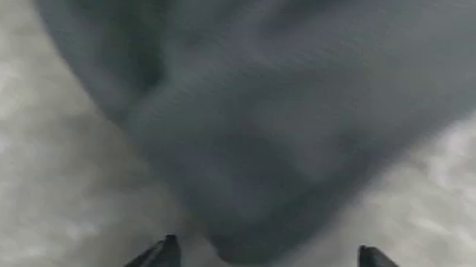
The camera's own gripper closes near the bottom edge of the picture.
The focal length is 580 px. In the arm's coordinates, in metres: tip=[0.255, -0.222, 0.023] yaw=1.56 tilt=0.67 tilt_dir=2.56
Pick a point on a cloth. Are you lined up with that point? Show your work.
Cloth: at (278, 5)
Where the gripper would land, going straight down: (256, 244)
Gap right in the picture ≈ -0.003 m
Gap up in the picture ≈ 0.063 m
Picture right, in the arm's axes = (cos(yaw), sin(yaw)) = (cos(1.56), sin(1.56)) = (0.011, 1.000)
Picture up, in the arm's axes = (-sin(yaw), cos(yaw)) = (-1.000, 0.011)
Move = gap right × picture right + gap up × picture up = -0.003 × (0.011, 1.000) + 0.063 × (-1.000, 0.011) = (-0.063, -0.002) m
Target = tip + move = (0.255, -0.222) + (-0.063, -0.002) = (0.192, -0.224) m
Distance to move = √((-0.063)² + (-0.002)²) = 0.063 m
Lined up (within 0.02 m)? 0.063 ≥ 0.02, so no
